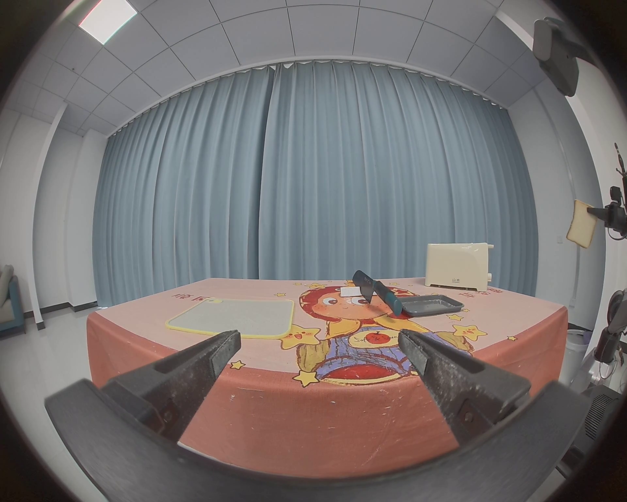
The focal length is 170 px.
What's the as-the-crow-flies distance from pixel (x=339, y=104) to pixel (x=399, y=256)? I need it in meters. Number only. 1.365
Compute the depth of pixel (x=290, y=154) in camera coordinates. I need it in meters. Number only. 1.180
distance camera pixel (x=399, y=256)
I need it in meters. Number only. 1.183
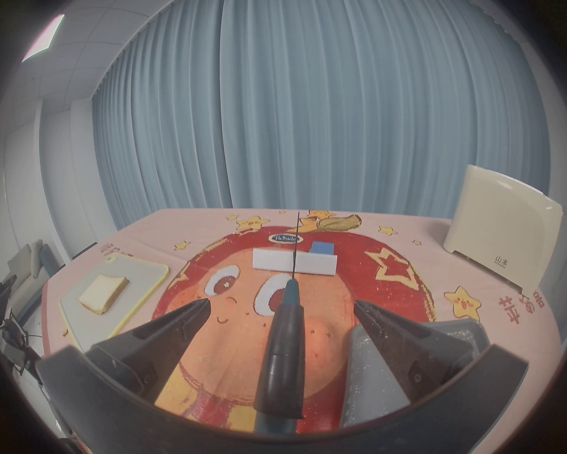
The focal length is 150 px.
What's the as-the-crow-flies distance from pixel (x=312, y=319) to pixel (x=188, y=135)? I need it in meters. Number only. 1.288
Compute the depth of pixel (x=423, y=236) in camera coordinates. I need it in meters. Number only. 0.245
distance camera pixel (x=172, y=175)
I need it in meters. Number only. 1.111
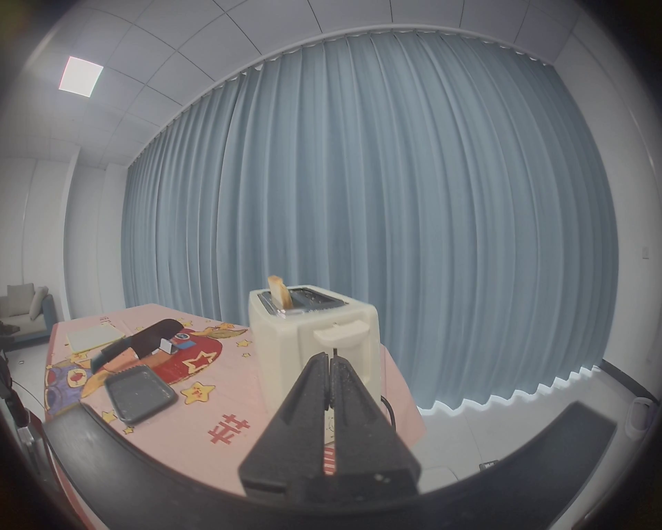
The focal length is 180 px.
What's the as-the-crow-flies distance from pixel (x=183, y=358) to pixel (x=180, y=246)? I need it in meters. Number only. 1.518
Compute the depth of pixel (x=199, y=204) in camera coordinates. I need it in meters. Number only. 1.186
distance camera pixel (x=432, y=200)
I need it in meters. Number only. 0.794
